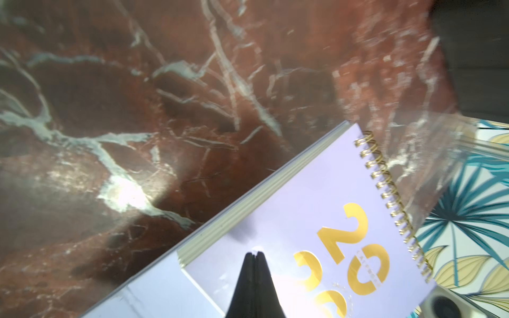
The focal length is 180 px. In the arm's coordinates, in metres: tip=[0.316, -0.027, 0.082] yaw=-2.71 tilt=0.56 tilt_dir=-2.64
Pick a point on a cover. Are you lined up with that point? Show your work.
Cover: pixel (316, 220)
Going straight down, the gripper lands at: (212, 194)
Gap right in the picture: about 0.041 m
Gap up in the picture: about 0.010 m (as if seen from straight overhead; perspective puts the point's pixel below the landing spot)
Picture right, in the arm's axes = (cos(yaw), sin(yaw)) = (cos(-2.71), sin(-2.71)) = (-0.908, -0.418)
Picture up, in the arm's axes = (-sin(yaw), cos(yaw)) = (0.418, -0.908)
Move = gap right * picture right + gap up * picture up = 0.041 * (-0.908, -0.418) + 0.010 * (0.418, -0.908) = (-0.033, -0.026) m
Goal = tip + move = (0.316, -0.027) + (-0.033, -0.026) = (0.283, -0.053) m
Length of the move = sqrt((-0.033)^2 + (-0.026)^2) = 0.042 m
Lined up (within 0.02 m)? 0.042 >= 0.02, so no
